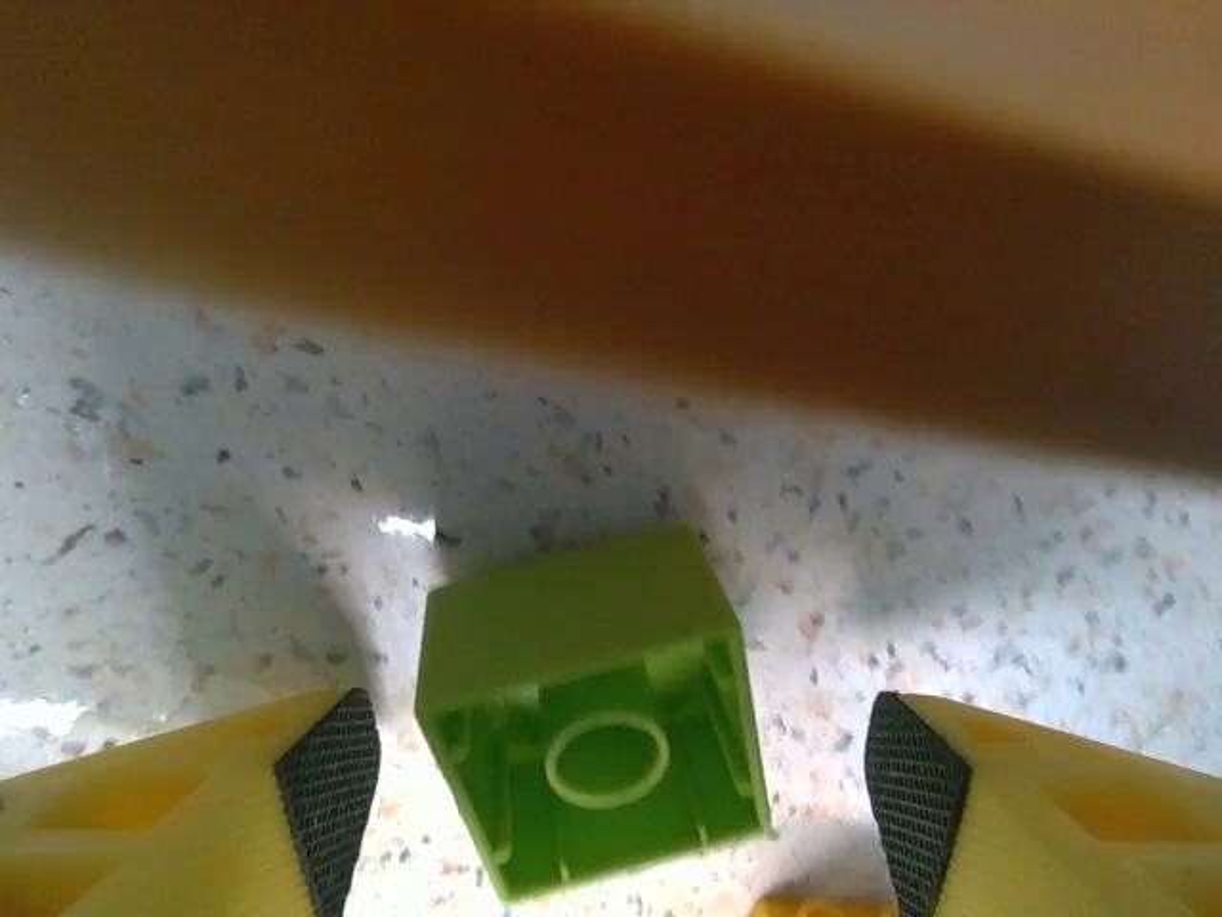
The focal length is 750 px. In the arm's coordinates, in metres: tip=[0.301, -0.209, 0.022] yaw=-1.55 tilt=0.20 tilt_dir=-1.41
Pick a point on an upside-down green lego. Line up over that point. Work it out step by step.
Upside-down green lego: at (592, 707)
Where the gripper would land: (621, 730)
Offset right in the image ≈ -0.006 m
Offset up in the image ≈ 0.015 m
Image right, in the arm's axes = (cos(yaw), sin(yaw)) = (cos(-1.55), sin(-1.55)) = (0.021, -1.000)
Image up, in the arm's axes = (-sin(yaw), cos(yaw)) = (1.000, 0.021)
Move = offset right · image right + offset up · image up = -0.006 · (0.021, -1.000) + 0.015 · (1.000, 0.021) = (0.015, 0.006) m
Goal = tip + move = (0.301, -0.209) + (0.015, 0.006) = (0.316, -0.203) m
Distance to move = √(0.015² + 0.006²) = 0.016 m
Lined up already (within 0.02 m)? 0.016 < 0.02, so yes
